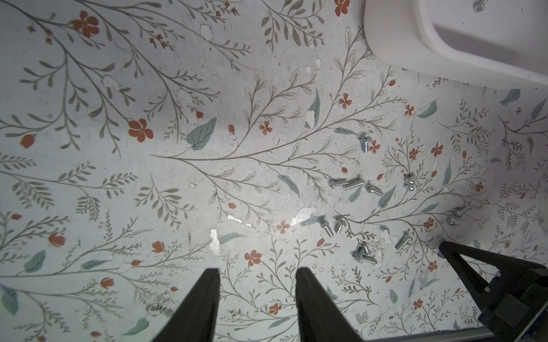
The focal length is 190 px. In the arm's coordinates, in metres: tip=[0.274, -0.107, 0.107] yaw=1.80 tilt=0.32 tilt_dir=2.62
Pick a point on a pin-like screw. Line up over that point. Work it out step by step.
Pin-like screw: at (406, 240)
Going straight down, the gripper lands at: (239, 199)
Offset right in the image ≈ 0.212 m
Offset up in the image ≈ -0.070 m
Image right, in the arm's axes = (cos(yaw), sin(yaw)) = (cos(1.80), sin(1.80)) = (-0.227, 0.974)
Image up, in the arm's axes = (-sin(yaw), cos(yaw)) = (-0.974, -0.227)
Move = offset right * image right + offset up * image up = 0.212 * (-0.227, 0.974) + (-0.070) * (-0.974, -0.227) = (0.020, 0.222) m
New position = tip + move = (0.274, -0.107) + (0.020, 0.222) = (0.294, 0.115) m
Length of the move = sqrt(0.020^2 + 0.222^2) = 0.223 m
Lined up before moving (within 0.02 m)? 0.223 >= 0.02, so no
